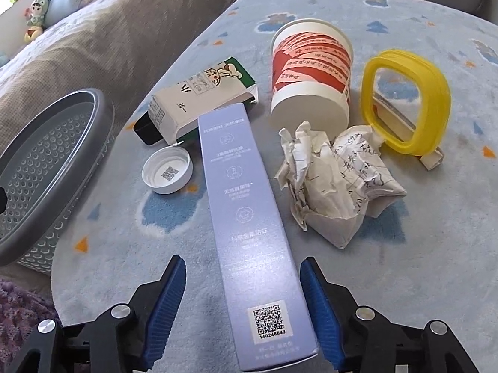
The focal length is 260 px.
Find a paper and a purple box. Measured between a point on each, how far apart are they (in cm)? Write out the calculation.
Paper: at (341, 184), depth ≈ 12.5 cm
Purple box: at (272, 329), depth ≈ 9.0 cm
Gap in the image plane ≈ 6.8 cm
Depth gap = 12.5 − 9.0 = 3.5 cm
Total distance = √(gap in the image plane² + depth gap²) = √(6.8² + 3.5²) = 7.6 cm
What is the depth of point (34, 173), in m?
0.343
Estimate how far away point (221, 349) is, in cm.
12.7
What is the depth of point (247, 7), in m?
0.390
